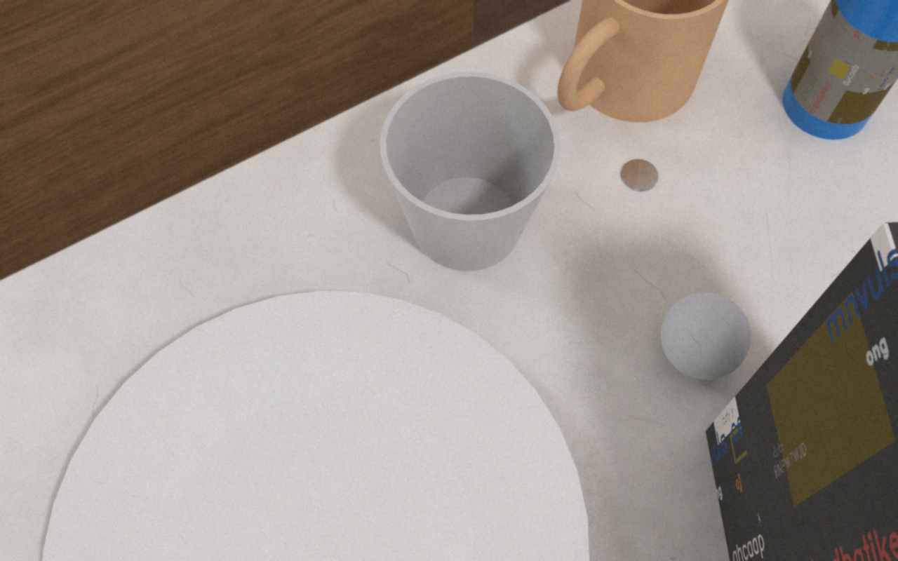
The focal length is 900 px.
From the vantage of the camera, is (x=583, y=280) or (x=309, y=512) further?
(x=583, y=280)

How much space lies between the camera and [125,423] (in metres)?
0.431

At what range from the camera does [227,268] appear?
1.588 feet

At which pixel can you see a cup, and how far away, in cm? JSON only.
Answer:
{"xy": [469, 165], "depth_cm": 49.8}

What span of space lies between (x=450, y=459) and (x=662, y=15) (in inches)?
9.64

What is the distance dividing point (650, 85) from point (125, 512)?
0.348 m

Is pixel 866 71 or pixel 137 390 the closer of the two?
pixel 137 390

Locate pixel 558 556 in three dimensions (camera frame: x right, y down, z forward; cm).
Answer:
(4.9, 12.4, 40.4)

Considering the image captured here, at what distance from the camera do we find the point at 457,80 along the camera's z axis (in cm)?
45.0

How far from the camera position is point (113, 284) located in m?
0.480

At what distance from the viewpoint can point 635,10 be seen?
455 millimetres

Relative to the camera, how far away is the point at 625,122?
529 millimetres

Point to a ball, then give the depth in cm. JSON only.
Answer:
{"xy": [706, 336], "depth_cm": 42.3}

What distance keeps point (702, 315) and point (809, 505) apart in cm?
12.1

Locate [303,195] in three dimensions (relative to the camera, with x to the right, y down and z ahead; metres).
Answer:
(-0.082, -0.047, 0.505)

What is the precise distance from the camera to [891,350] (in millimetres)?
262

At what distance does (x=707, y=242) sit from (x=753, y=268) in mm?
28

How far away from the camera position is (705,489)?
1.415 ft

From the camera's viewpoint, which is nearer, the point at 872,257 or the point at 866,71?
the point at 872,257
